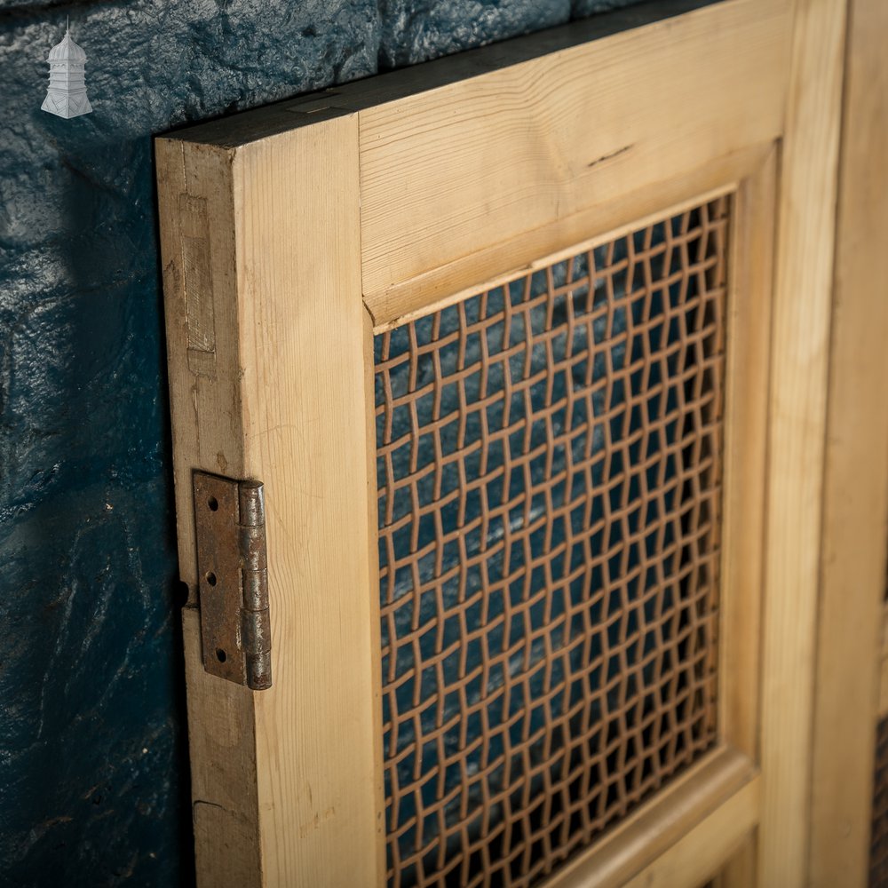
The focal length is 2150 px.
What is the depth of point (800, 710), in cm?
112.3
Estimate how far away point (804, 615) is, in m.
1.104
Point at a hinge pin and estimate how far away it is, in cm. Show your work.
Position in the image: (233, 580)
Endpoints: (224, 479), (241, 683)
Size in the image = sqrt((241 - 224)**2 + (683 - 479)**2) = 205 px
True size ~ 7.5 cm
Depth = focal length * true size / size in the image = 2150 * 7.5 / 205 = 78.7 cm
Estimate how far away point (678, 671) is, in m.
1.076
